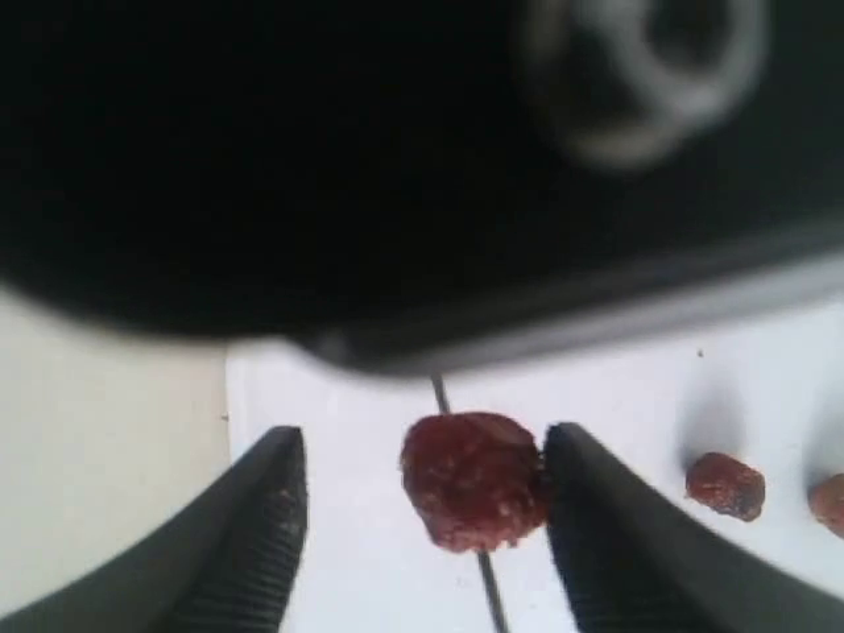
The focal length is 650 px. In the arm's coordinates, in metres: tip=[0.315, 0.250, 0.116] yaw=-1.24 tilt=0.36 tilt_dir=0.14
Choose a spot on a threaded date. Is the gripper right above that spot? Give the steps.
Threaded date: at (474, 478)
Spot straight below the gripper: (425, 465)
Gap right in the image ≈ 0.009 m
Gap up in the image ≈ -0.001 m
Image right, in the arm's axes = (cos(yaw), sin(yaw)) = (cos(-1.24), sin(-1.24)) = (0.325, -0.946)
Image up, in the arm's axes = (-sin(yaw), cos(yaw)) = (0.946, 0.325)
Move = gap right × image right + gap up × image up = 0.009 × (0.325, -0.946) + (-0.001) × (0.946, 0.325) = (0.002, -0.009) m
Target = tip + move = (0.315, 0.250) + (0.002, -0.009) = (0.317, 0.241) m
Distance to move = √(0.002² + (-0.009)²) = 0.009 m
Lined up (within 0.02 m)? 0.009 < 0.02, so yes
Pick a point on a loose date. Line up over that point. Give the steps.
Loose date: at (727, 483)
Spot straight below the gripper: (425, 465)
Gap right in the image ≈ 0.123 m
Gap up in the image ≈ -0.035 m
Image right, in the arm's axes = (cos(yaw), sin(yaw)) = (cos(-1.24), sin(-1.24)) = (0.325, -0.946)
Image up, in the arm's axes = (-sin(yaw), cos(yaw)) = (0.946, 0.325)
Move = gap right × image right + gap up × image up = 0.123 × (0.325, -0.946) + (-0.035) × (0.946, 0.325) = (0.007, -0.128) m
Target = tip + move = (0.315, 0.250) + (0.007, -0.128) = (0.322, 0.122) m
Distance to move = √(0.007² + (-0.128)²) = 0.128 m
Already lined up (within 0.02 m)? 0.128 ≥ 0.02, so no
